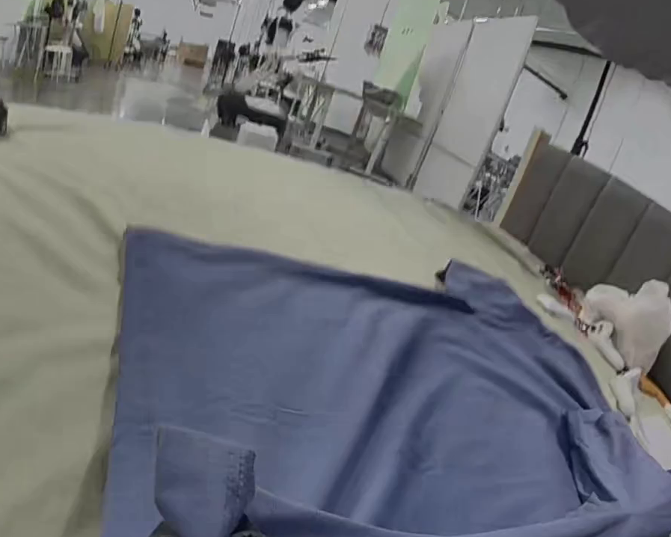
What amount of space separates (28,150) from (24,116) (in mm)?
309

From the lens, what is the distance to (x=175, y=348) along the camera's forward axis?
0.972ft

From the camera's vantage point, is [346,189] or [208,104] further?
[208,104]

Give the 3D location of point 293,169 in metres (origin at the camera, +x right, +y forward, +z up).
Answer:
(-0.093, 1.016, 0.240)

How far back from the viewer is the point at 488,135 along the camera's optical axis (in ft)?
9.54

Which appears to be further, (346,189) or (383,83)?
(383,83)

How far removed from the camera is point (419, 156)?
3904 mm

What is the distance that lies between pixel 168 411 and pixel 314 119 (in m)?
4.75

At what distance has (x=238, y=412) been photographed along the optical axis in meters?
0.27

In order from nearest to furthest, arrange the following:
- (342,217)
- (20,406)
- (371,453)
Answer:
(20,406) → (371,453) → (342,217)

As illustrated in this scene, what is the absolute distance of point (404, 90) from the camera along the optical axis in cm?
391.4

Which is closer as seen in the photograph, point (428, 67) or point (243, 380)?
point (243, 380)

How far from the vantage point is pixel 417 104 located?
391.7 centimetres

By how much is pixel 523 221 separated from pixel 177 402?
1359 mm

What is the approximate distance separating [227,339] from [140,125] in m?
0.85

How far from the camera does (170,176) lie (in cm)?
66.2

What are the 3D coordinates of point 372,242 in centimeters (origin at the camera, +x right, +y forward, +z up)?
(6.5, 73.1, 4.4)

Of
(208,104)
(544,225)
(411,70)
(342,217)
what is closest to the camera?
(342,217)

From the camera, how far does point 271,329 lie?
14.65 inches

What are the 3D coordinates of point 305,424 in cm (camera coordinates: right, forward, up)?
(-1.8, 28.6, -10.9)

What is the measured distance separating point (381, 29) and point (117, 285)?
6.25 m

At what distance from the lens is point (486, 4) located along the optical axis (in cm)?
636.9

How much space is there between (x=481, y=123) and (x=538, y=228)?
2.02 meters
